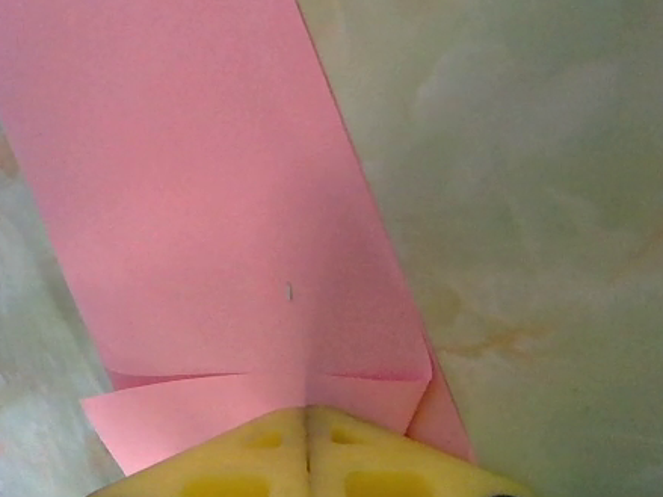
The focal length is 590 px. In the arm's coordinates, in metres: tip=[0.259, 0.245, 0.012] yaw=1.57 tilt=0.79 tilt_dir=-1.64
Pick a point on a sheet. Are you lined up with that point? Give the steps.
Sheet: pixel (188, 145)
Where the gripper would land if lowered vertically: (318, 428)
Error right in the picture ≈ -0.027 m
Error up in the picture ≈ 0.043 m
Picture right, in the arm's axes = (cos(yaw), sin(yaw)) = (cos(1.57), sin(1.57)) = (0.001, 1.000)
Picture up, in the arm's axes = (-sin(yaw), cos(yaw)) = (-1.000, 0.001)
Move = error right × picture right + error up × picture up = -0.027 × (0.001, 1.000) + 0.043 × (-1.000, 0.001) = (-0.043, -0.027) m
Goal = tip + move = (0.259, 0.245) + (-0.043, -0.027) = (0.216, 0.218) m
Distance to move = √((-0.043)² + (-0.027)²) = 0.051 m
Lined up (within 0.02 m)? 0.051 ≥ 0.02, so no
